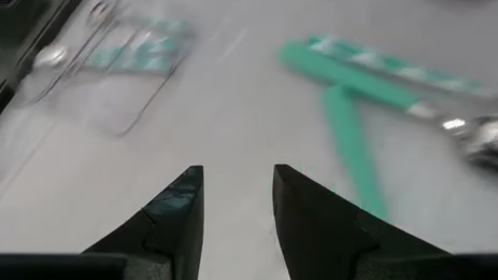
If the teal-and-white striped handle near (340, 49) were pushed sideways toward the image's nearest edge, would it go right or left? Right.
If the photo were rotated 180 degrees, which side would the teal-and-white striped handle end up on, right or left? Left.
